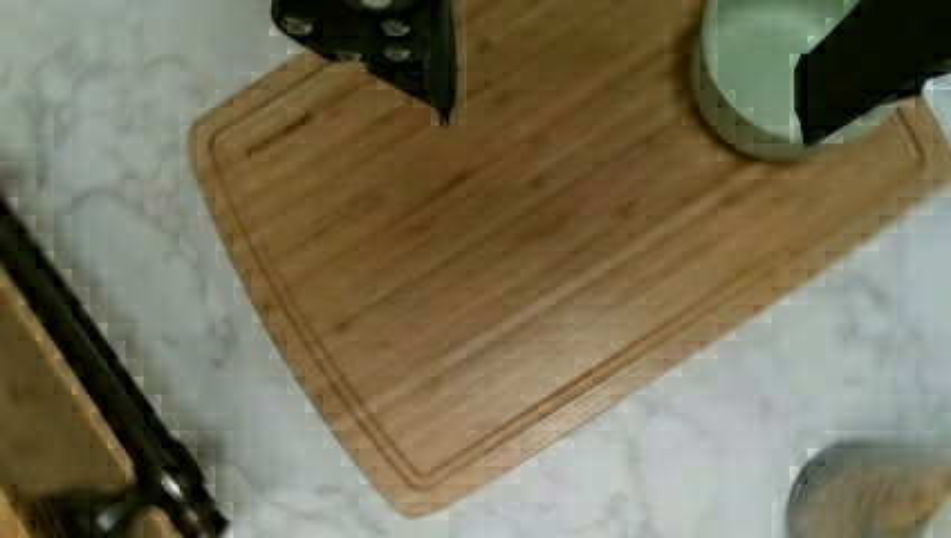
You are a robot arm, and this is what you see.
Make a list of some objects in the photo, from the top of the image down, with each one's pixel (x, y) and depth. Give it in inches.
1. light green bowl: [748, 52]; 17.6 in
2. wooden cutting board: [454, 303]; 16.9 in
3. wooden cutting board: [52, 436]; 14.7 in

